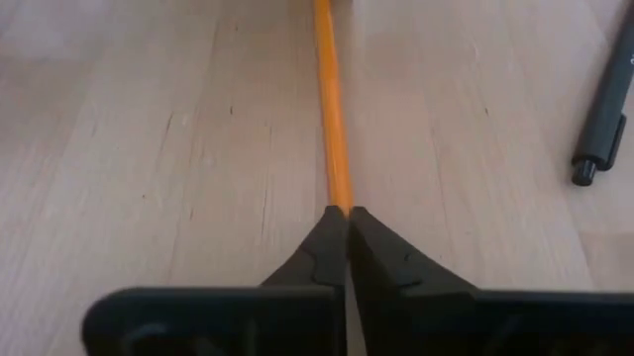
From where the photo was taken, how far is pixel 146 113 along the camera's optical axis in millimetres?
124

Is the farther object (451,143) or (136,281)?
(451,143)

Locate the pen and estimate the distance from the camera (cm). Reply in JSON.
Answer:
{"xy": [604, 109], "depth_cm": 12.6}

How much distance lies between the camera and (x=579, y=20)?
0.152 meters

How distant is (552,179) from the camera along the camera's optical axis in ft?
0.390

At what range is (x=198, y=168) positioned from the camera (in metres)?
0.116

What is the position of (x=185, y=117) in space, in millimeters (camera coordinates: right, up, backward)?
(-51, 24, -124)

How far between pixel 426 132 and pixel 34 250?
14.2 cm

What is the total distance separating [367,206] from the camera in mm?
113

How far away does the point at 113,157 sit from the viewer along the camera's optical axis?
11.7 cm

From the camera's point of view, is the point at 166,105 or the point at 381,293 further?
the point at 166,105

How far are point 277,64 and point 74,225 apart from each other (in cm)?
9.6

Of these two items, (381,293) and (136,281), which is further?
(136,281)

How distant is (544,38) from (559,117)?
44 mm

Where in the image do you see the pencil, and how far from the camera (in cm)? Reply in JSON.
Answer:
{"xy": [333, 129], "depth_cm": 12.2}

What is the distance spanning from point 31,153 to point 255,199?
0.084 metres

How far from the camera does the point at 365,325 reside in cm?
8.6

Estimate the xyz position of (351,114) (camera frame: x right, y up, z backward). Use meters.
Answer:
(0.013, 0.025, -0.128)

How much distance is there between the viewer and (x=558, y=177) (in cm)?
11.9
